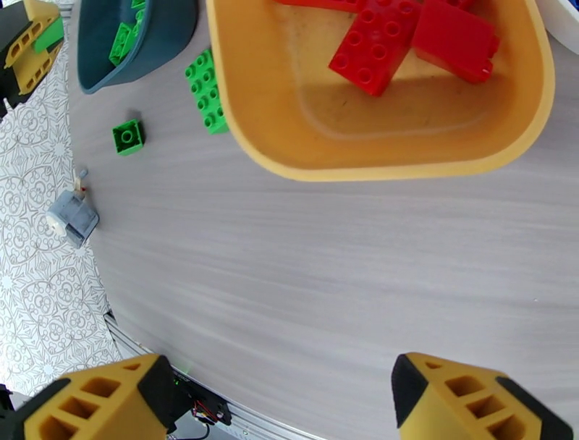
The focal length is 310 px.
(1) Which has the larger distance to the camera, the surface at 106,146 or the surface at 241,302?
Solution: the surface at 106,146
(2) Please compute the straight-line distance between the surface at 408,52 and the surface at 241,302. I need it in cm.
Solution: 25.9 centimeters
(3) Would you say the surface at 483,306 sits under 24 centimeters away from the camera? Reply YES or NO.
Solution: YES
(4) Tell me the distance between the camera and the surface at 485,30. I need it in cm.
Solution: 9.5 centimeters
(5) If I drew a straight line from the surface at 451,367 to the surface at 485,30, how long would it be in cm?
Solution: 14.3 centimeters
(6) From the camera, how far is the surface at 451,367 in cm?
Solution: 7.2 centimeters
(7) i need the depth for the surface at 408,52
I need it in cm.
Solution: 14.7 centimeters
